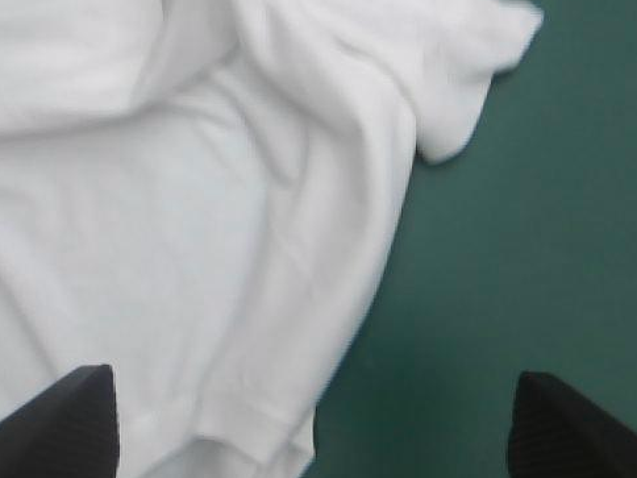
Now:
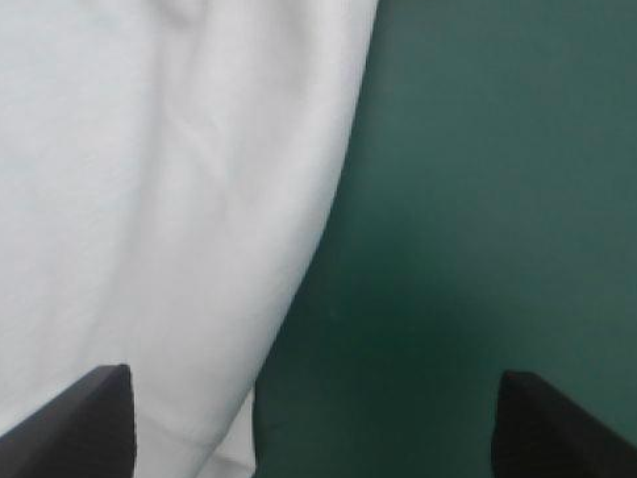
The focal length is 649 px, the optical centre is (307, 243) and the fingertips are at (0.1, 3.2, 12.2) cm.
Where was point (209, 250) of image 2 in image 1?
[297, 316]
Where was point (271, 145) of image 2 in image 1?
[341, 257]
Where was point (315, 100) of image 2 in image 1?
[369, 234]
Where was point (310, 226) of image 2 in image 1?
[364, 302]
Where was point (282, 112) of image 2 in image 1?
[348, 238]
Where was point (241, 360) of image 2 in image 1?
[316, 379]
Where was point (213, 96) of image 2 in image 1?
[305, 227]
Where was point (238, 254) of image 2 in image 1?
[316, 319]
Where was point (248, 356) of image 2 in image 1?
[320, 377]
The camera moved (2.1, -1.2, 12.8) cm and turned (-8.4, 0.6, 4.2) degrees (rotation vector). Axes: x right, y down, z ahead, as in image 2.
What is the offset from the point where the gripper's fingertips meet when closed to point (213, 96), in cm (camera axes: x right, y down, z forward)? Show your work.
In image 1: (305, 227)
Lens distortion: small
With the camera's turn undone = (305, 227) rotated by (8.4, -0.6, -4.2) degrees = (293, 131)
Shift in x = 293 − 213 = 80 px
Pixels from centre = 293 − 307 = -14 px
Depth = (focal length × move right − pixels from centre × move ahead) / shift = (649 × 2.1 − (-14) × 12.8) / 80 = (1362.9 − (-179.2)) / 80 = 1542.1 / 80 = 19.3 cm
Right of the camera = (x − centre x) × depth / focal length = (213 − 307) × 19.3 / 649 = -2.8 cm
Down from the camera = (y − centre y) × depth / focal length = (96 − 243) × 19.3 / 649 = -4.4 cm
From the fingertips = (right, down, depth) − fingertips = (-2.8, -4.4, 19.3) − (0.1, 3.2, 12.2) = (-2.9, -7.6, 7.1) cm
Would the fingertips close on that exact spot? no
